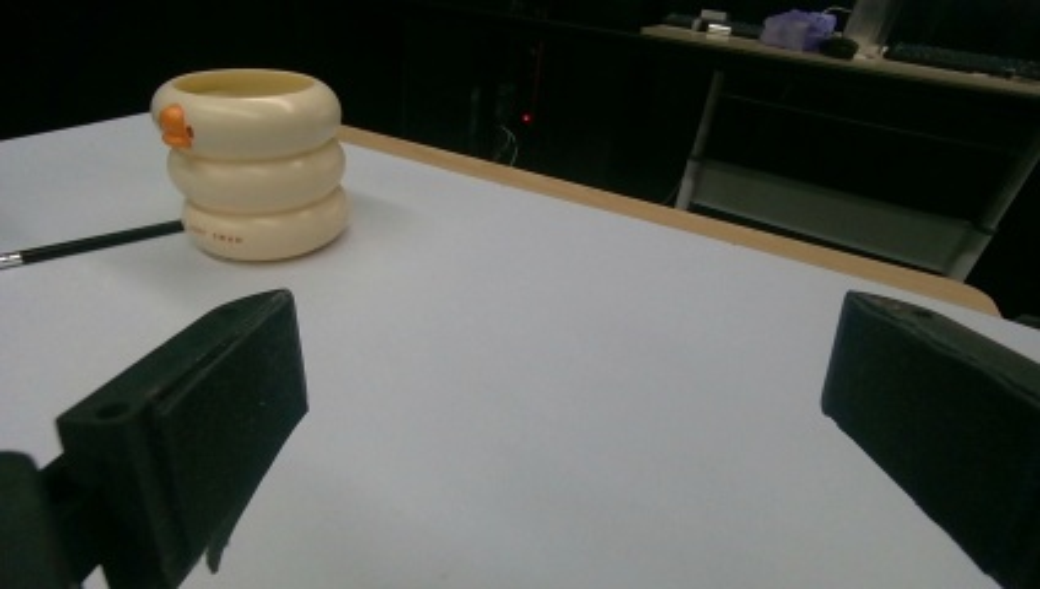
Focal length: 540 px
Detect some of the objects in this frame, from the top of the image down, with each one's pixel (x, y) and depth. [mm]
1. purple plastic bag: [798, 30]; 1066 mm
2. black computer mouse: [837, 47]; 1035 mm
3. black keyboard: [925, 55]; 1075 mm
4. cream ribbed cup: [256, 158]; 293 mm
5. black pen: [28, 256]; 311 mm

